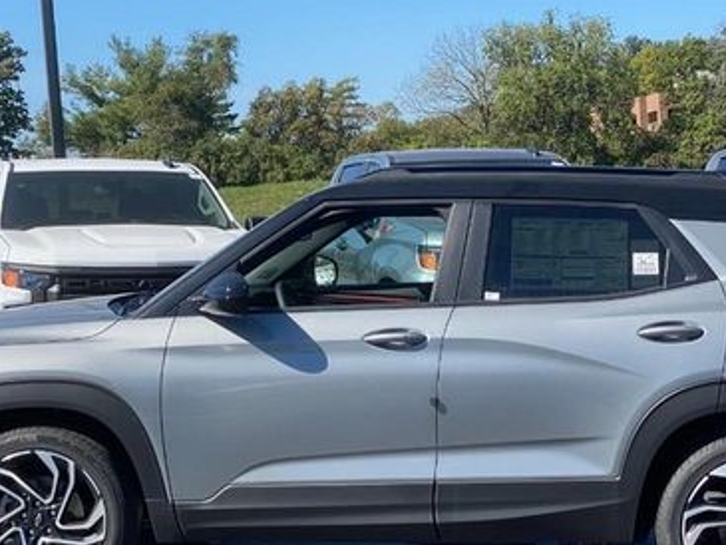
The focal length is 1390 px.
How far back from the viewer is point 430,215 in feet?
18.4

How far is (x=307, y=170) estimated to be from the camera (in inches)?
2613

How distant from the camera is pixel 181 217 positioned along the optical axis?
37.3 ft

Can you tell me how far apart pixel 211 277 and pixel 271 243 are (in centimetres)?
27

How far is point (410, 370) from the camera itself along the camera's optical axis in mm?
5334

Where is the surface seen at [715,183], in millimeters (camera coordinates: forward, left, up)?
(5622, -1433, 361)

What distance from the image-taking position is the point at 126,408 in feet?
17.9

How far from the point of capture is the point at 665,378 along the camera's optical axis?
524cm

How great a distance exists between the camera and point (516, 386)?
530 cm

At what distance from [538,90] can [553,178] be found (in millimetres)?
45450

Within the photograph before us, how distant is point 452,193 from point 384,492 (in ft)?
3.99

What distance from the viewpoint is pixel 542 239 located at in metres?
5.46

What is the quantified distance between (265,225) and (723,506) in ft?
6.96

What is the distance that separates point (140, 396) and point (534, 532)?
1621 millimetres

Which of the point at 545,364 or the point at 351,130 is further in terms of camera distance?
the point at 351,130

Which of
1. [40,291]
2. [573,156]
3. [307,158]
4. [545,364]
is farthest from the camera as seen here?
[307,158]

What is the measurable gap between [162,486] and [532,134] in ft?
150

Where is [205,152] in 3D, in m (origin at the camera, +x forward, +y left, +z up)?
(65.88, 7.35, 5.63)

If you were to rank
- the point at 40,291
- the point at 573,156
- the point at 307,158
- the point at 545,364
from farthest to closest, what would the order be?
the point at 307,158, the point at 573,156, the point at 40,291, the point at 545,364

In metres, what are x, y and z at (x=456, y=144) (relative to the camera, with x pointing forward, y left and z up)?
(55.01, -3.69, 5.06)

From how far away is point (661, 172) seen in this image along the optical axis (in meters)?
5.81

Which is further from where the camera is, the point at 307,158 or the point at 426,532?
the point at 307,158

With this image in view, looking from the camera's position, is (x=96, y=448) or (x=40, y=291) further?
(x=40, y=291)
